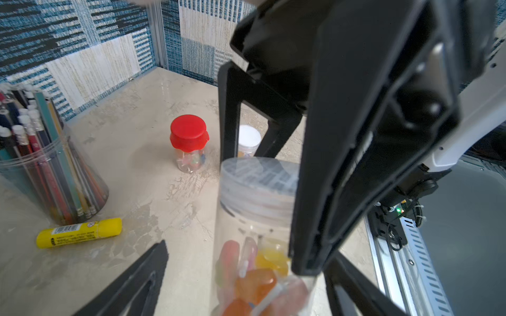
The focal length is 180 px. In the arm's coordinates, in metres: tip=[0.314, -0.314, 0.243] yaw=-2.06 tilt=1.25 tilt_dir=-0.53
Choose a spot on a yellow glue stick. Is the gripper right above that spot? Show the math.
Yellow glue stick: at (79, 232)
Spot straight below the gripper: (223, 306)
Error right in the image: about -0.214 m
Error up in the image: about 0.072 m
Image right, in the arm's axes = (cos(yaw), sin(yaw)) = (cos(-2.06), sin(-2.06)) = (-0.470, -0.883)
Image up, in the arm's axes = (-sin(yaw), cos(yaw)) = (0.883, -0.470)
Move = error right * image right + error up * image up = -0.214 * (-0.470, -0.883) + 0.072 * (0.883, -0.470) = (0.164, 0.155) m
Goal = tip + move = (0.314, -0.314) + (0.164, 0.155) = (0.478, -0.159) m
Length of the move = sqrt(0.164^2 + 0.155^2) = 0.226 m
Lined up (within 0.02 m)? 0.226 >= 0.02, so no
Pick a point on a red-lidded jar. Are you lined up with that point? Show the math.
Red-lidded jar: at (189, 142)
Spot straight below the gripper: (223, 306)
Error right in the image: about -0.083 m
Error up in the image: about 0.204 m
Image right, in the arm's axes = (cos(yaw), sin(yaw)) = (cos(-2.06), sin(-2.06)) = (-0.470, -0.883)
Image up, in the arm's axes = (-sin(yaw), cos(yaw)) = (0.883, -0.470)
Move = error right * image right + error up * image up = -0.083 * (-0.470, -0.883) + 0.204 * (0.883, -0.470) = (0.219, -0.023) m
Goal = tip + move = (0.314, -0.314) + (0.219, -0.023) = (0.533, -0.337) m
Length of the move = sqrt(0.219^2 + (-0.023)^2) = 0.220 m
Lined up (within 0.02 m)? 0.220 >= 0.02, so no
